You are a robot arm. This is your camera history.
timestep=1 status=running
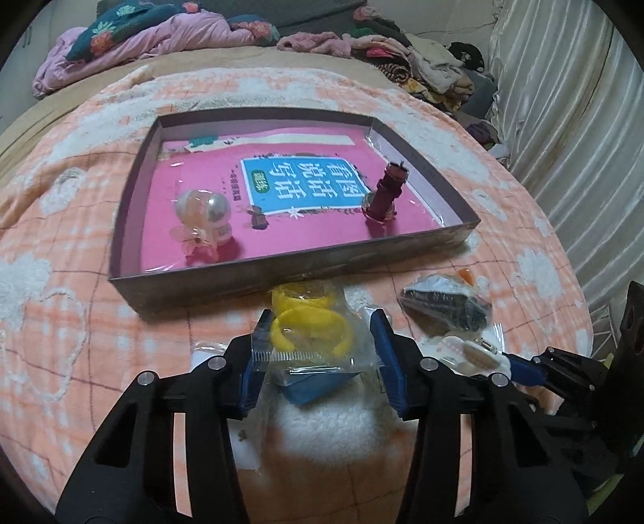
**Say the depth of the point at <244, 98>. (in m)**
0.350

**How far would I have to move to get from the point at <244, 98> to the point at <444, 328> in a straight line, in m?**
0.439

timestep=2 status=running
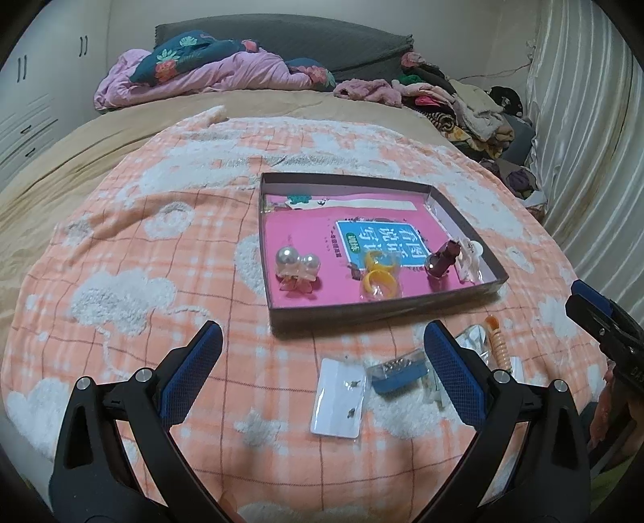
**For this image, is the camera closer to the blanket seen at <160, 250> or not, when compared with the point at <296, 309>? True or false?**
False

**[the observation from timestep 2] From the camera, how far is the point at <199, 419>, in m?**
0.145

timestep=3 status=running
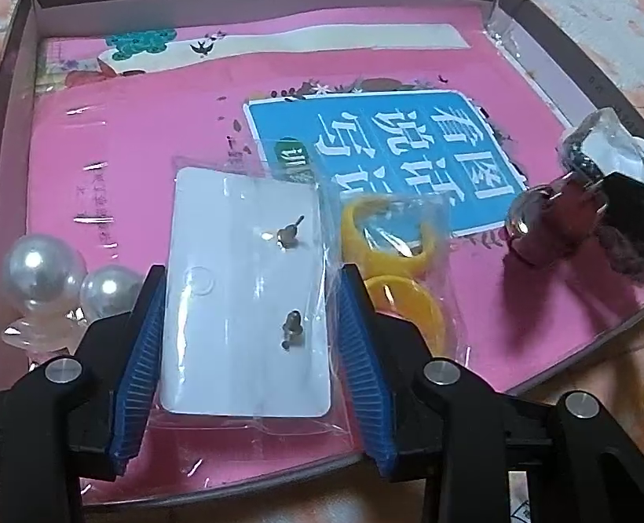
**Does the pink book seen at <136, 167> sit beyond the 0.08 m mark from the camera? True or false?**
True

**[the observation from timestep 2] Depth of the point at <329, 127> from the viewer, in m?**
0.656

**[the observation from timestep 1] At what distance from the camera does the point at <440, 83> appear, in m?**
1.214

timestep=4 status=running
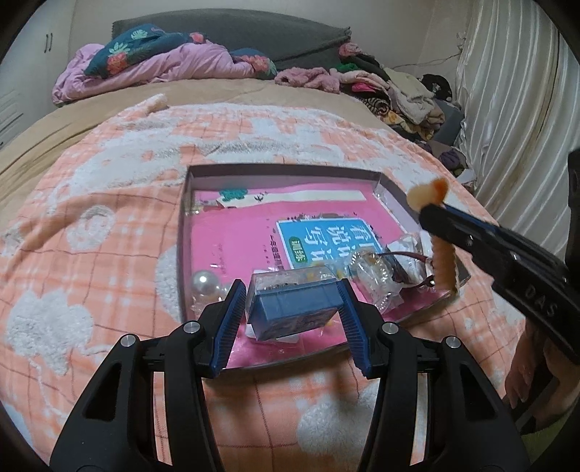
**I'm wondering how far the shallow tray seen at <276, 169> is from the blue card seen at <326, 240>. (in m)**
0.118

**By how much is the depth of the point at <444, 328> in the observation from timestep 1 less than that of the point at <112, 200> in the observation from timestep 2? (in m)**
0.129

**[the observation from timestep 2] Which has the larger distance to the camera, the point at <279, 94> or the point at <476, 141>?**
point at <476, 141>

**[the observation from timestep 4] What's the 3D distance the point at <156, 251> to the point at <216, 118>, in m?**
0.416

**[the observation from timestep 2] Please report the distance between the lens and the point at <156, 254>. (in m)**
0.247

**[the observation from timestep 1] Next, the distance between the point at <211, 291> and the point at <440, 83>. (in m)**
1.808

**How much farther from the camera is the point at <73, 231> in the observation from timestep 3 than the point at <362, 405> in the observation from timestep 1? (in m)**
0.025

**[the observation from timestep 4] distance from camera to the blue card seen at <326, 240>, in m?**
0.246

